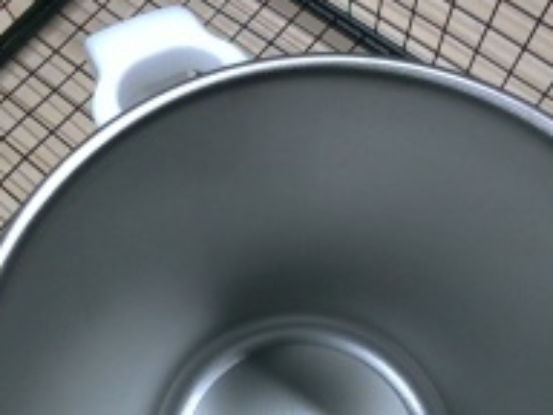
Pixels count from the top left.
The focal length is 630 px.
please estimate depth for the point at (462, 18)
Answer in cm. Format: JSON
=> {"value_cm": 23.8}
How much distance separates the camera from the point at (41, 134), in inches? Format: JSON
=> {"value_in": 9.1}
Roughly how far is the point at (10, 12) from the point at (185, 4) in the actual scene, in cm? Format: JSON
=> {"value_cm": 6.8}
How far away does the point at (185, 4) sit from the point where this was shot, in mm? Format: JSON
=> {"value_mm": 246}
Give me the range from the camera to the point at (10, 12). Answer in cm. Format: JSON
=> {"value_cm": 24.1}
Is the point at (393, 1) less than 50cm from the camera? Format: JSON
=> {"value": true}
